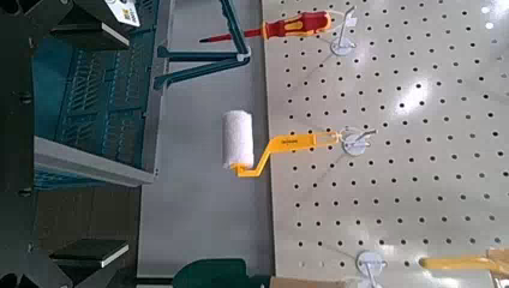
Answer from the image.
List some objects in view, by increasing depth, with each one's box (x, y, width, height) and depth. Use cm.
- green plastic object: [154, 0, 97, 90], 31.8 cm
- teal plastic crate: [34, 0, 124, 190], 33.8 cm
- yellow paint roller: [223, 110, 119, 68], 34.5 cm
- white pegboard hook: [357, 251, 30, 37], 36.5 cm
- red screwdriver: [199, 11, 132, 32], 37.3 cm
- white pegboard hook: [342, 126, 35, 30], 40.2 cm
- white pegboard: [263, 0, 246, 287], 40.4 cm
- white pegboard hook: [330, 6, 27, 50], 44.3 cm

